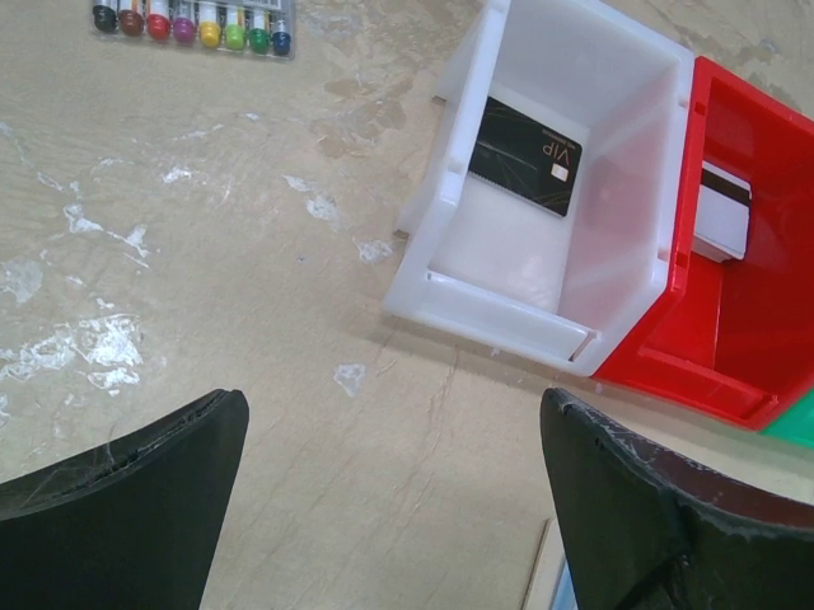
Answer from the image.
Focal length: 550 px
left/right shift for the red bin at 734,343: right by 21 centimetres
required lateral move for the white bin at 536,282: right
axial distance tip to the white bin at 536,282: 15 centimetres
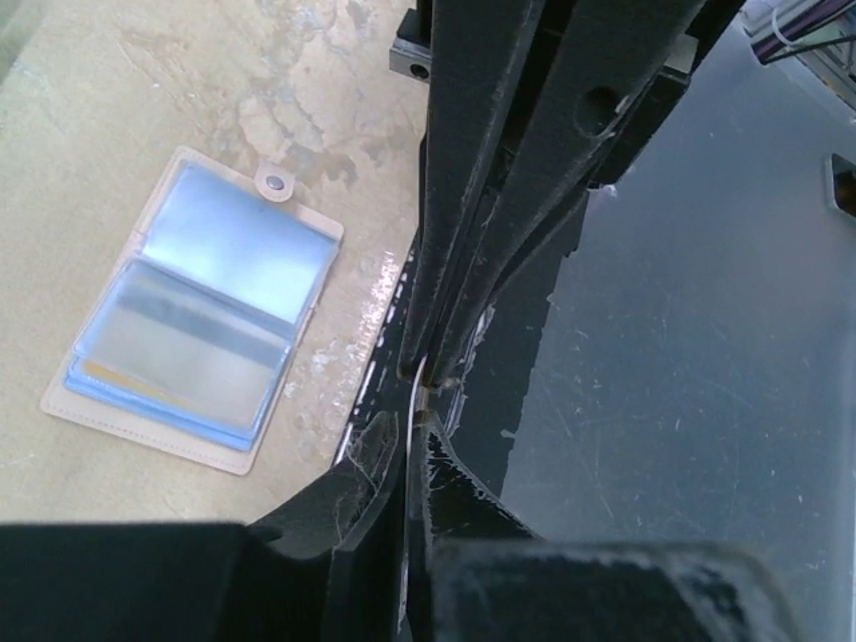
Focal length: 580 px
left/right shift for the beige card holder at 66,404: left by 17 centimetres
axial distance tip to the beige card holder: 8 centimetres
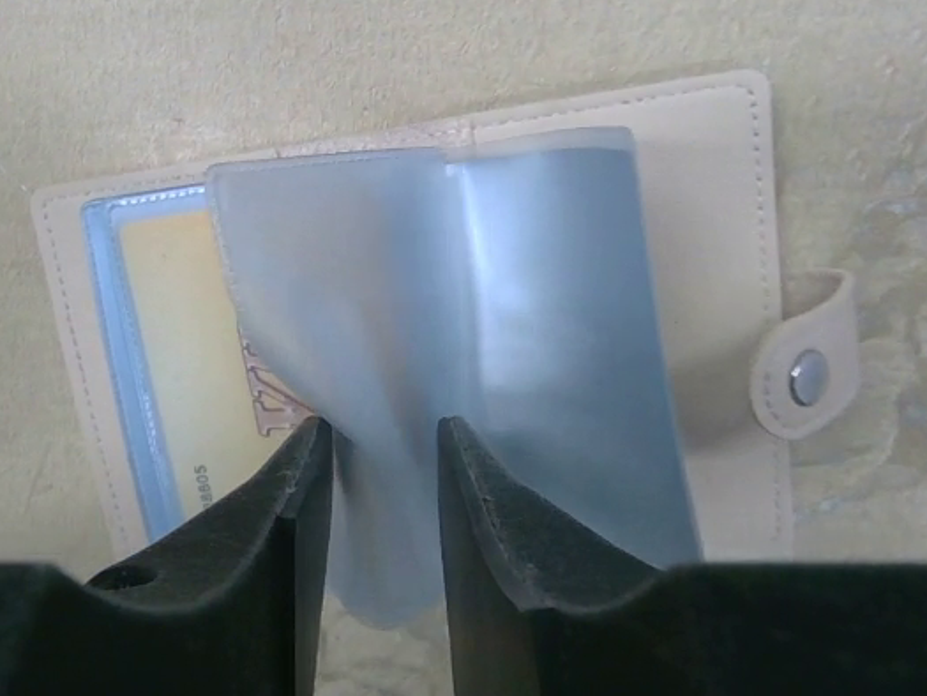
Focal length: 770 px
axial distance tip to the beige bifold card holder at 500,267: 3 centimetres
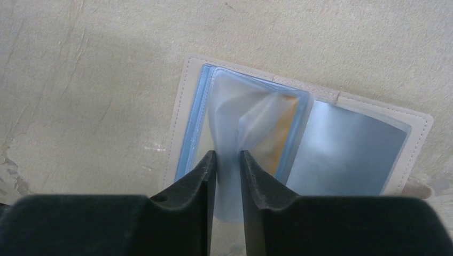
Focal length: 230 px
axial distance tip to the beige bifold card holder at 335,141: 1 centimetre
